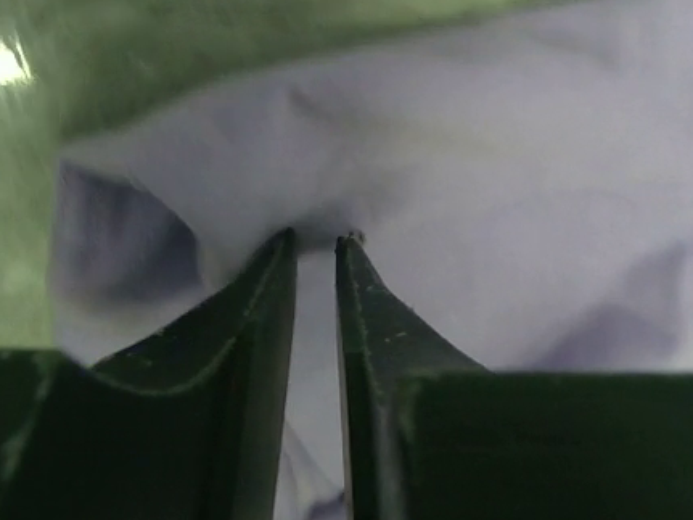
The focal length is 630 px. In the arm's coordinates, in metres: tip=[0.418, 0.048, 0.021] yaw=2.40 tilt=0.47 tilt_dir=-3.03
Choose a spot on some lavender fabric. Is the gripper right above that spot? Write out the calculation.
Lavender fabric: at (552, 139)
Where the gripper would land: (308, 235)
Error right in the picture ≈ 0.064 m
Error up in the picture ≈ 0.018 m
Picture right, in the arm's axes = (cos(yaw), sin(yaw)) = (cos(2.40), sin(2.40)) = (-0.737, 0.675)
Picture up, in the arm's axes = (-sin(yaw), cos(yaw)) = (-0.675, -0.737)
Move = error right * picture right + error up * picture up = 0.064 * (-0.737, 0.675) + 0.018 * (-0.675, -0.737) = (-0.059, 0.030) m
Goal = tip + move = (0.418, 0.048) + (-0.059, 0.030) = (0.359, 0.078) m
Distance to move = sqrt((-0.059)^2 + 0.030^2) = 0.066 m
Lined up (within 0.02 m)? 0.066 >= 0.02, so no
